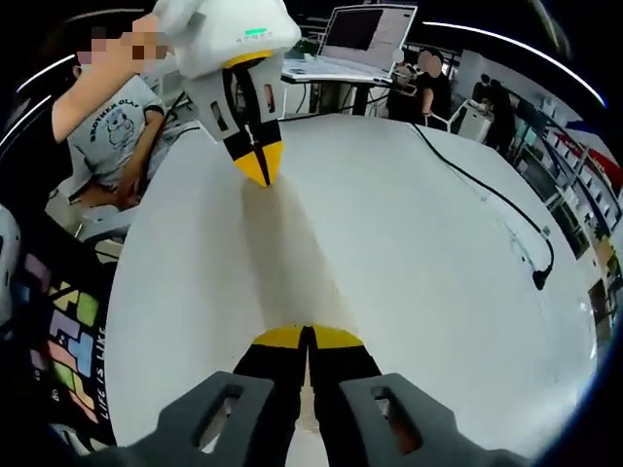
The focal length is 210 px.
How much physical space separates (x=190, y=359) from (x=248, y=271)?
9.4cm

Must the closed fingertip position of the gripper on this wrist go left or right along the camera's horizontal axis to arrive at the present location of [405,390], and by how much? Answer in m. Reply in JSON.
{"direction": "right", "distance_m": 0.020}

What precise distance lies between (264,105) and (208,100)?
1.90 inches

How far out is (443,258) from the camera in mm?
195

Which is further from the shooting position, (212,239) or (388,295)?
(212,239)

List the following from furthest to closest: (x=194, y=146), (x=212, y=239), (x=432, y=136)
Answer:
(x=432, y=136) > (x=194, y=146) > (x=212, y=239)

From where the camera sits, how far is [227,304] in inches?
6.00

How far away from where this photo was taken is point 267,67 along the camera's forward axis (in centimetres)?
12.4

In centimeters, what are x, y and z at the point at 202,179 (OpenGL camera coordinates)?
(-14.9, 7.4, -25.4)

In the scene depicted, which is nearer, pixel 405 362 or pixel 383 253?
pixel 405 362

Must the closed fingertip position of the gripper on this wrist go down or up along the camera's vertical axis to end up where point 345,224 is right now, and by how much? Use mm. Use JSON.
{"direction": "up", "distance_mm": 64}

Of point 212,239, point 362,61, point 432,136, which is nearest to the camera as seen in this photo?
point 212,239

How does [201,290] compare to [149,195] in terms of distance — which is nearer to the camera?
[201,290]

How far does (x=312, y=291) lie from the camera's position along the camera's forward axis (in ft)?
0.545

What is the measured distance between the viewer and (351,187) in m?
0.259

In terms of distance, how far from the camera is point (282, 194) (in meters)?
0.241

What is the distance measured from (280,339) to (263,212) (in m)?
0.153

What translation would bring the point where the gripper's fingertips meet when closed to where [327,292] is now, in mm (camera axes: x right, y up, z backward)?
(4, 5, -38)

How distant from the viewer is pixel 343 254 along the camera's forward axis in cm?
19.2

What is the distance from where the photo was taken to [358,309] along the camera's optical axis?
157mm

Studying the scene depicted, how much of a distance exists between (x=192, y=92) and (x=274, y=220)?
0.485 feet

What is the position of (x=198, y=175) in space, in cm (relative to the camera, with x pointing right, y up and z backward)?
(-16.2, 8.2, -26.0)

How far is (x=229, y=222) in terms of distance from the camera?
0.208 metres

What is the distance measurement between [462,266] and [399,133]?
0.360m

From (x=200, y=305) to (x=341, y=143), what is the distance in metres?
0.329

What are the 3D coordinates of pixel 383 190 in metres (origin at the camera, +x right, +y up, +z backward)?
(0.100, 0.057, -0.262)

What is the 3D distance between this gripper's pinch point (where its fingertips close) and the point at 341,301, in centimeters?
3.7
